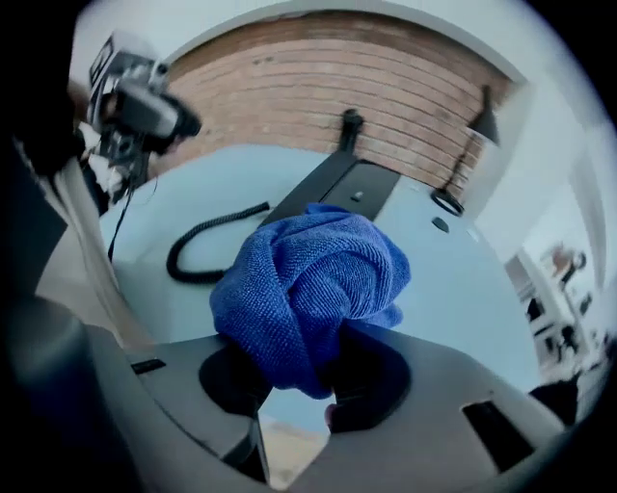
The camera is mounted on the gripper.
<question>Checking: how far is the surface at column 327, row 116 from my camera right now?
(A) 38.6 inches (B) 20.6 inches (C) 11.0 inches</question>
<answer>B</answer>
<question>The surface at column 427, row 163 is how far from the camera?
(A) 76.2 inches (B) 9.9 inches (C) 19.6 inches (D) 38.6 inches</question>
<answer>C</answer>
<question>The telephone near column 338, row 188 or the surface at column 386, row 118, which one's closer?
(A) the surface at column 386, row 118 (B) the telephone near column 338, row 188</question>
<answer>B</answer>
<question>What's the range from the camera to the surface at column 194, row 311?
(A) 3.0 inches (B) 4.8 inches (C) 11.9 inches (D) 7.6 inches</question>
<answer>B</answer>
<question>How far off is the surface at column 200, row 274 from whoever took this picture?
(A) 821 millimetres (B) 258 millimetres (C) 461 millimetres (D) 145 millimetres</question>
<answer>D</answer>
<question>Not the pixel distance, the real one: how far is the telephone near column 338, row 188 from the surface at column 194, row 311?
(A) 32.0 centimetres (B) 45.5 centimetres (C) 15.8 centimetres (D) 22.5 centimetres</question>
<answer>D</answer>
